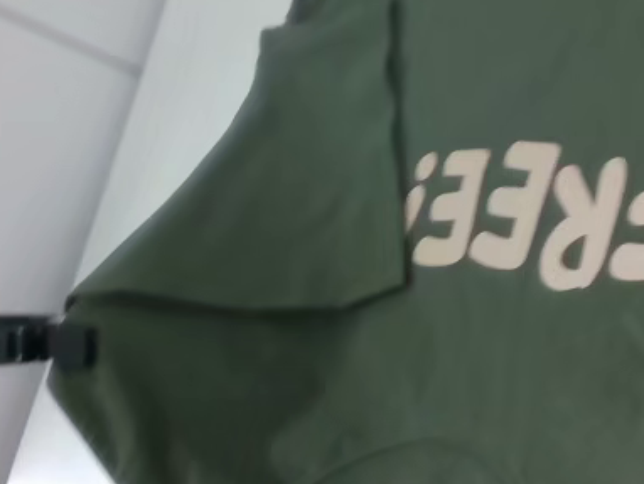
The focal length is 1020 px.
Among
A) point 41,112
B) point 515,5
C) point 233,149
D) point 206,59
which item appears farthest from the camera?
point 41,112

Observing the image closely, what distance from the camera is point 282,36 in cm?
63.7

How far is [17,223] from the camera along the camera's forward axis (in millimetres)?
903

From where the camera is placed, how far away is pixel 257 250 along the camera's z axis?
21.99 inches

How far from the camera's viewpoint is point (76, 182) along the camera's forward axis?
92.2 centimetres

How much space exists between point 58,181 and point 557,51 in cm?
59.7

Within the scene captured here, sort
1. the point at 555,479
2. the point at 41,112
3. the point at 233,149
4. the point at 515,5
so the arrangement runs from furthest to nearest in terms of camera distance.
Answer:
the point at 41,112, the point at 233,149, the point at 515,5, the point at 555,479

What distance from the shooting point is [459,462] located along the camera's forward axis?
1.261ft

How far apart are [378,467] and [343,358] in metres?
0.071

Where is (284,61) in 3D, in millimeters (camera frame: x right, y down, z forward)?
(-23, -109, 623)

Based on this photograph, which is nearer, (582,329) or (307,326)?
(582,329)

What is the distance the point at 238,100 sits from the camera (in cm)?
70.4

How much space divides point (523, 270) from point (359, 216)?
130 mm

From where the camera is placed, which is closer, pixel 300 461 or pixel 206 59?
pixel 300 461

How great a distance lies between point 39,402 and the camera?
87.4cm

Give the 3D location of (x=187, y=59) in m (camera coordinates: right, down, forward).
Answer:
(-0.107, -0.146, 0.828)

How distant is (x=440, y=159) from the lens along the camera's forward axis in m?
0.466

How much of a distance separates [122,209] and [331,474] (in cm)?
45.3

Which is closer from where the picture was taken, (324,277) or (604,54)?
(604,54)

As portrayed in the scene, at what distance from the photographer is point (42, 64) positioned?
0.901 metres

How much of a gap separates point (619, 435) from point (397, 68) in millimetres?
258

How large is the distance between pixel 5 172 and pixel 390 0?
1.526 ft

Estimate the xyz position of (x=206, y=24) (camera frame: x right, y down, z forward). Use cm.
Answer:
(-9.2, -17.2, 82.0)
